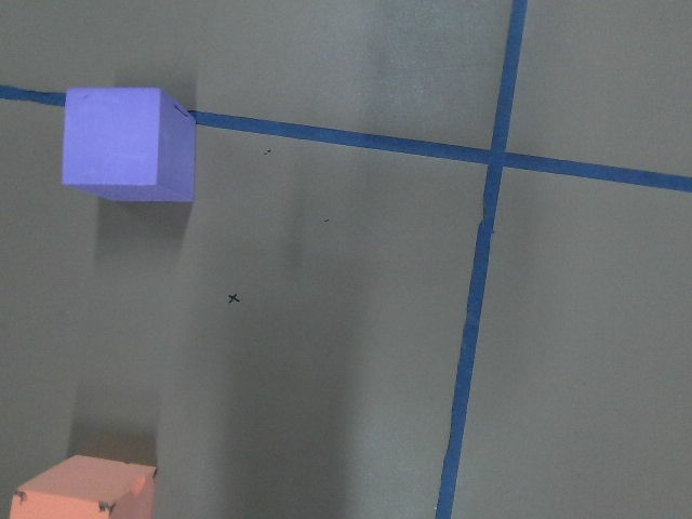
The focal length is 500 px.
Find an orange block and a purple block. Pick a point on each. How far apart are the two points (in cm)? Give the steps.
Orange block: at (84, 487), depth ≈ 30.1 cm
Purple block: at (128, 145), depth ≈ 29.8 cm
Offset in the image plane ≈ 20.8 cm
Depth offset = 30.1 - 29.8 = 0.3 cm
Total distance = √(offset in the image plane² + depth offset²) = √(20.8² + 0.3²) = 20.8 cm
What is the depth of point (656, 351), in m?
0.33
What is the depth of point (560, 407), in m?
0.33
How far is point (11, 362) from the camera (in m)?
0.35
